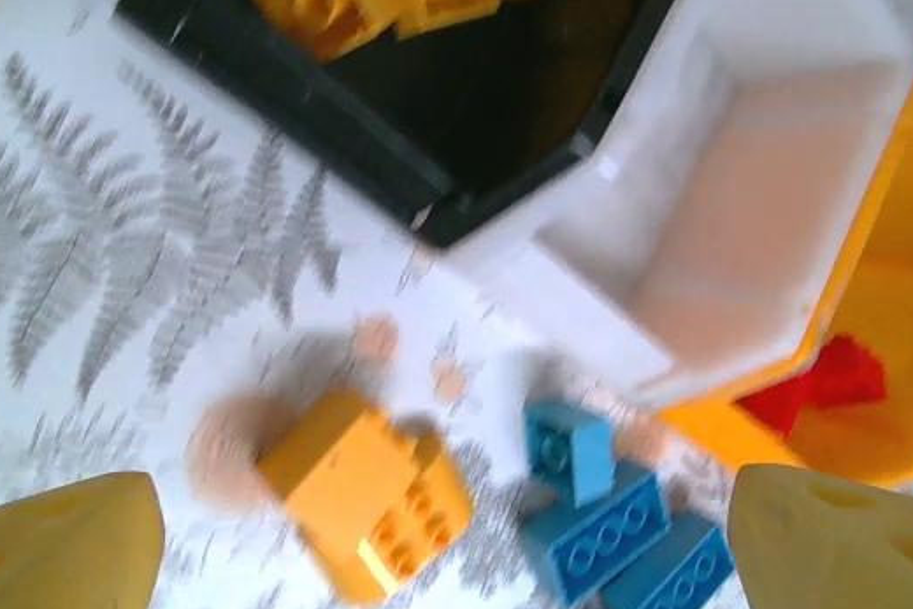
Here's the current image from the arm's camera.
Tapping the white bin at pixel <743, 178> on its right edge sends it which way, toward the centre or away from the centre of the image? toward the centre
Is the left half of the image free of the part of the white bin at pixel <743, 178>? yes
